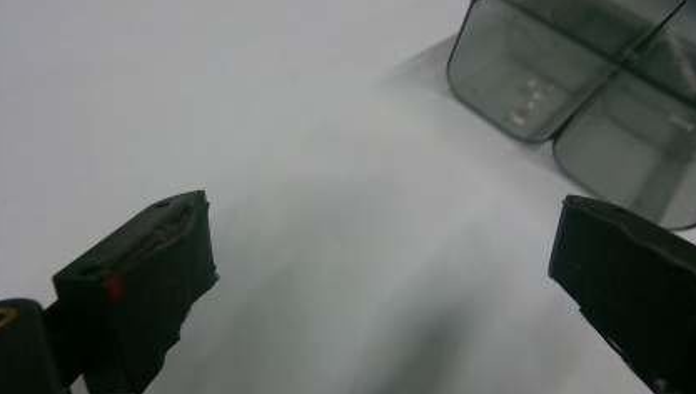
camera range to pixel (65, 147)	5.4 inches.
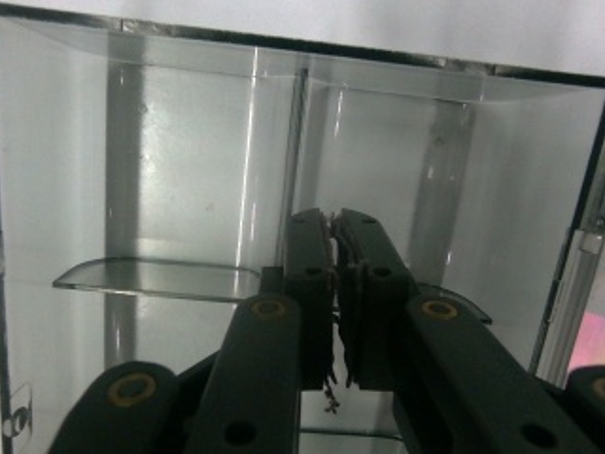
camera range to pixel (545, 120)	5.0 inches.
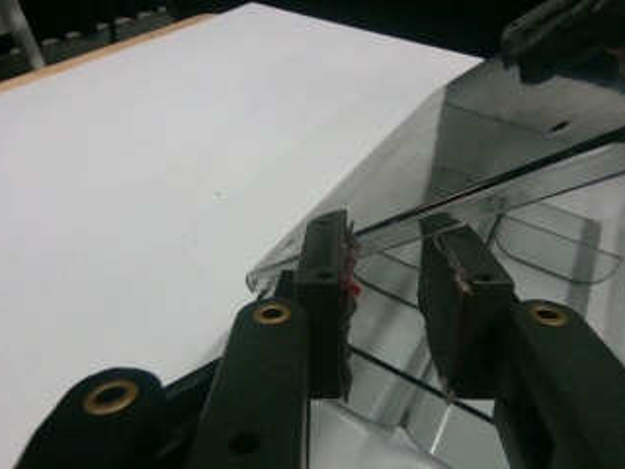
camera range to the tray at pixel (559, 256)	8.8 inches.
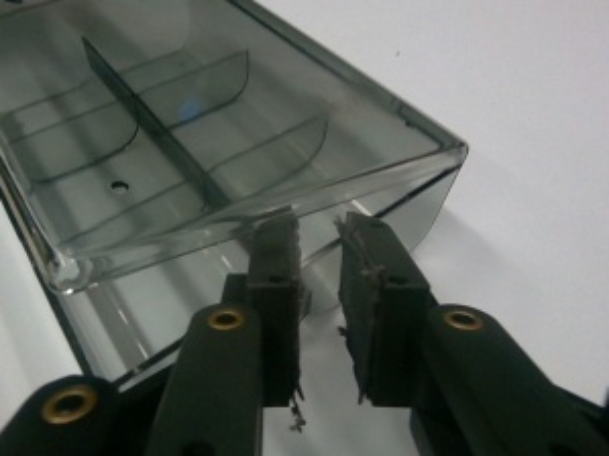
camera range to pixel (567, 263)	7.0 inches.
